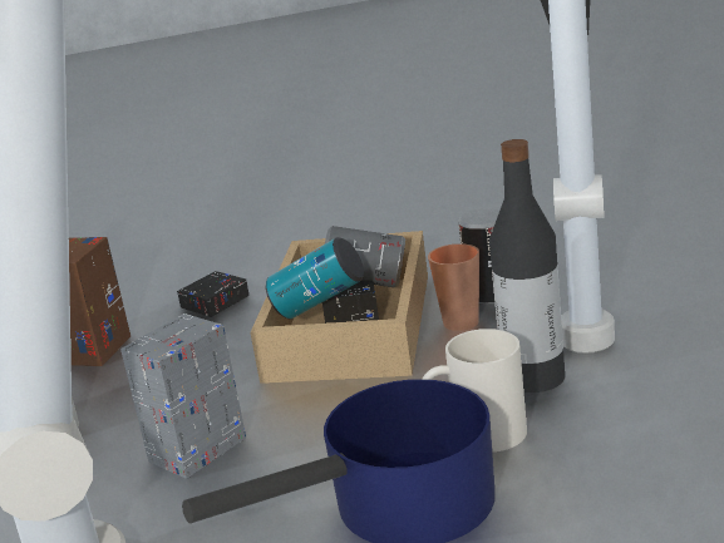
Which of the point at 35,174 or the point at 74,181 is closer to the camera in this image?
the point at 35,174

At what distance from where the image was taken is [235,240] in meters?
1.92

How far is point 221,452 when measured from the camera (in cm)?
129.0

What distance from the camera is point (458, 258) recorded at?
151.6cm

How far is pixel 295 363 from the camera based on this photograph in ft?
4.66

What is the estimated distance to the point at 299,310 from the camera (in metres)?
1.47

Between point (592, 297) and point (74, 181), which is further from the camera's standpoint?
point (74, 181)

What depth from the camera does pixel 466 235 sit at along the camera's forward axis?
1528mm

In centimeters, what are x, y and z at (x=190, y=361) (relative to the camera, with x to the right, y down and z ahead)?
(-19.2, 10.1, 122.7)

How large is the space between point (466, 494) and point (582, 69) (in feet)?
1.65

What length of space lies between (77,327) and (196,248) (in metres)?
0.42

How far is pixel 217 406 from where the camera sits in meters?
1.27

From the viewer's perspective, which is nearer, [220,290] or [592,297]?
[592,297]

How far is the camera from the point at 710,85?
237.3cm

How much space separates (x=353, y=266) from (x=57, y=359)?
534mm

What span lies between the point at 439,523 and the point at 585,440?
22.9 centimetres

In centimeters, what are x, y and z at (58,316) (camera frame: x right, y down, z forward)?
(-27.4, 4.1, 98.3)

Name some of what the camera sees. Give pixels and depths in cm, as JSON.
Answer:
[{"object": "pot", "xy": [392, 440], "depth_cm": 122.9}, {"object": "box", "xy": [185, 394], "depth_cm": 123.0}]
